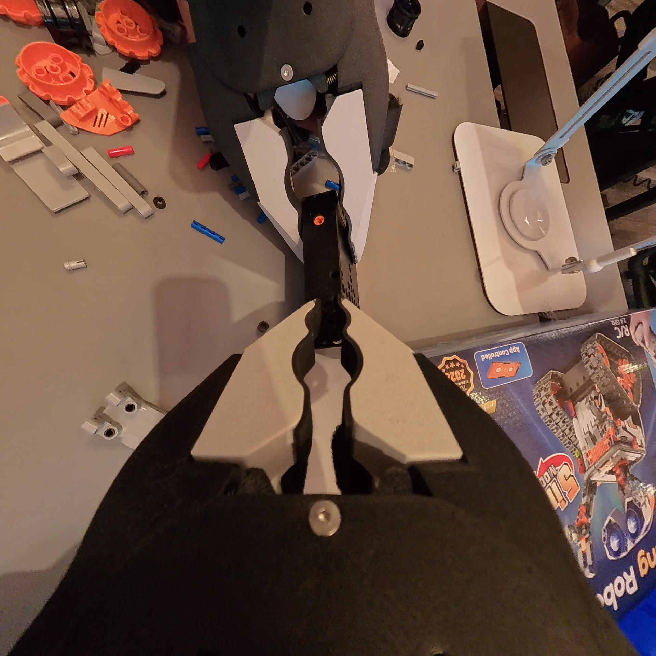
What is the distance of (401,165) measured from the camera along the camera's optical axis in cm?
27.9

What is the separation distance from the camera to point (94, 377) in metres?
0.171

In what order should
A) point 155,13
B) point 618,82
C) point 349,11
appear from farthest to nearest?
point 618,82 → point 155,13 → point 349,11

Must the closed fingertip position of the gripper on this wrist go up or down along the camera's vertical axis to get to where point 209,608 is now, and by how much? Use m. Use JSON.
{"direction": "down", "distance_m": 0.055}

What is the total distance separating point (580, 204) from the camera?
0.372 metres

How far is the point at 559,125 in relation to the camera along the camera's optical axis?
1.259 feet

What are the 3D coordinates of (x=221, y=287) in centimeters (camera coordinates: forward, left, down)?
(20.4, 7.9, -3.0)

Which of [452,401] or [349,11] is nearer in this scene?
[452,401]

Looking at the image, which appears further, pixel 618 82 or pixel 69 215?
pixel 618 82

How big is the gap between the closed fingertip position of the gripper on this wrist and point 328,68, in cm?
11.1

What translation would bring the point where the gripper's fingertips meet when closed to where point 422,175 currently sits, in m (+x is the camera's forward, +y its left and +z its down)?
(0.134, -0.097, -0.144)

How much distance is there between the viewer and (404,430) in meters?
0.069

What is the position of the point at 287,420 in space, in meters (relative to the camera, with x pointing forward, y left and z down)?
(0.071, 0.011, 0.024)

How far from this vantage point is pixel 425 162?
0.953 ft

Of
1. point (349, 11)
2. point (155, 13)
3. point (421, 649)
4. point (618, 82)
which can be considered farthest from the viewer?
point (618, 82)

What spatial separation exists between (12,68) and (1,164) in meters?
0.070

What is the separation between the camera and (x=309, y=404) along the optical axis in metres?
0.075

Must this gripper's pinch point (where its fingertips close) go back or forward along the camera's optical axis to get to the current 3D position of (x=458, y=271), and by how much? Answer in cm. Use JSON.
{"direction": "forward", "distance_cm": 13.1}

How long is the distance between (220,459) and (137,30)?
0.304 metres

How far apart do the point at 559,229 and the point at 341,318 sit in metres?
0.373

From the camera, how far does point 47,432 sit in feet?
0.523

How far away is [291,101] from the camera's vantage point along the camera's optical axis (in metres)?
0.158

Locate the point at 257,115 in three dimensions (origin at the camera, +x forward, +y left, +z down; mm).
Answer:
(151, 39, -117)

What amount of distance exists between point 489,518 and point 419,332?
0.212 m

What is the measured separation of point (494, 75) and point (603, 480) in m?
0.477

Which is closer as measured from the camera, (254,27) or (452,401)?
(452,401)

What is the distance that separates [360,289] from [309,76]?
0.145 meters
